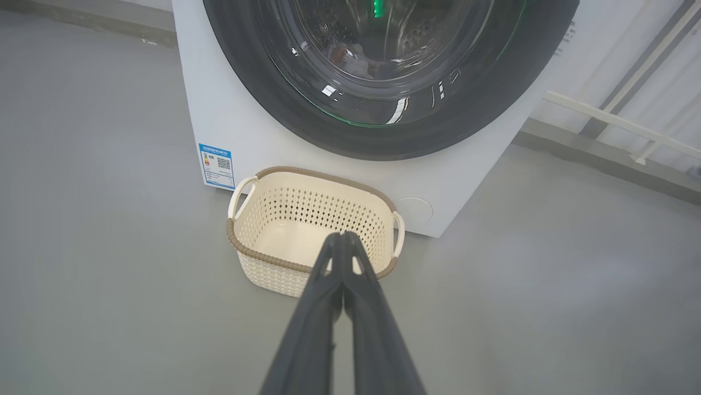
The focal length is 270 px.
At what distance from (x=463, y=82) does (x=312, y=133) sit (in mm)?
240

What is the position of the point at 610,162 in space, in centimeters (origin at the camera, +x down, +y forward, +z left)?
(-14.6, 124.4, -126.2)

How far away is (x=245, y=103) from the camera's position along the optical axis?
17.95 inches

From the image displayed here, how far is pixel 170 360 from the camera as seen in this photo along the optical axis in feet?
1.200

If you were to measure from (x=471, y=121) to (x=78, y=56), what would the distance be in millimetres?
1253

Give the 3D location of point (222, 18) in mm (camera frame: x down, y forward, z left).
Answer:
(-228, 343, 167)

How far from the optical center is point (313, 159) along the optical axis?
0.521 meters

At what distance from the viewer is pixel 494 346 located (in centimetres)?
48.4

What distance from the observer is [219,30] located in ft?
1.157

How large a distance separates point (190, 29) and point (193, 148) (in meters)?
0.377

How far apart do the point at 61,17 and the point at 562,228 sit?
197.3 centimetres

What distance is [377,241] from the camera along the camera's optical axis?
546mm

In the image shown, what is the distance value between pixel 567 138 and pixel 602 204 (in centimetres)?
44.5

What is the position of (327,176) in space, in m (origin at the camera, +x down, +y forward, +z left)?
(-0.030, 0.540, 0.044)

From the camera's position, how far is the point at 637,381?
488mm

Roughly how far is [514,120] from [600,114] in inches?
49.65

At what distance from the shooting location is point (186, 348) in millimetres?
380

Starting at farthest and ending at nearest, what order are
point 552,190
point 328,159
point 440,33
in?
1. point 552,190
2. point 328,159
3. point 440,33

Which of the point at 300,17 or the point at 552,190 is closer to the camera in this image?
the point at 300,17

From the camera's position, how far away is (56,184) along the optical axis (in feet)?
1.719

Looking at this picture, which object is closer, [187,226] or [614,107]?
[187,226]

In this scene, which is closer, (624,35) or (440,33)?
(440,33)

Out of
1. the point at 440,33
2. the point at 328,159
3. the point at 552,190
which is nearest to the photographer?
the point at 440,33
